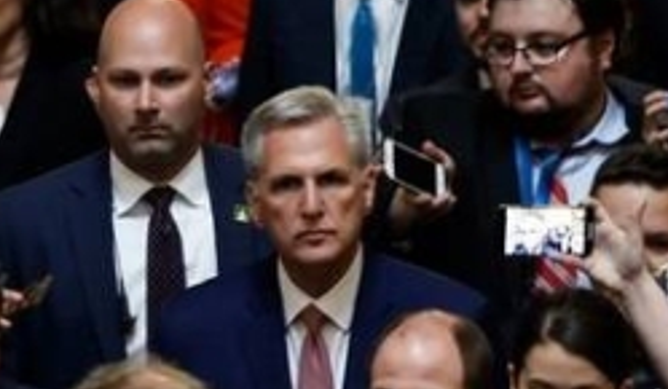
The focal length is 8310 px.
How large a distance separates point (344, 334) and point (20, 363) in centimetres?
119

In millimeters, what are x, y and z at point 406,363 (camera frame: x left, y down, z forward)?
(-141, 330, 16200)

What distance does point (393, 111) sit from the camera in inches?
801

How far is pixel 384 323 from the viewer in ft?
58.1

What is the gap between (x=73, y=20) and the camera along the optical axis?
20.4m

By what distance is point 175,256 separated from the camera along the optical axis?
61.8 ft

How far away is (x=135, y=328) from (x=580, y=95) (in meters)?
1.36

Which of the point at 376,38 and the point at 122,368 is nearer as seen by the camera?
the point at 122,368

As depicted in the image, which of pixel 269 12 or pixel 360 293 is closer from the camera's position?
pixel 360 293

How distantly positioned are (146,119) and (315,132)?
3.24ft

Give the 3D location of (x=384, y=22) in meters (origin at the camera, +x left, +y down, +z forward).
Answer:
(-0.13, -0.44, 21.27)

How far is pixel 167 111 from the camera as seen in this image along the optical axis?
18820 millimetres

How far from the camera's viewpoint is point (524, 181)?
19374 millimetres

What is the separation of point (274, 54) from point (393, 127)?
3.15ft

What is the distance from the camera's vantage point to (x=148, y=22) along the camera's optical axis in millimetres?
18932

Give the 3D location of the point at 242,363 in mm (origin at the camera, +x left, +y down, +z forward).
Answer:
(194, 359, 17655)

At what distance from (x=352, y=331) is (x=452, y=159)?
1.70m

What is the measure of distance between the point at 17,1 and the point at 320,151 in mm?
2571

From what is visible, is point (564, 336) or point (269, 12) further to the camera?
point (269, 12)

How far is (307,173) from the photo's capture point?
1777 centimetres

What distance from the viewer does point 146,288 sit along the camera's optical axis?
18768 mm
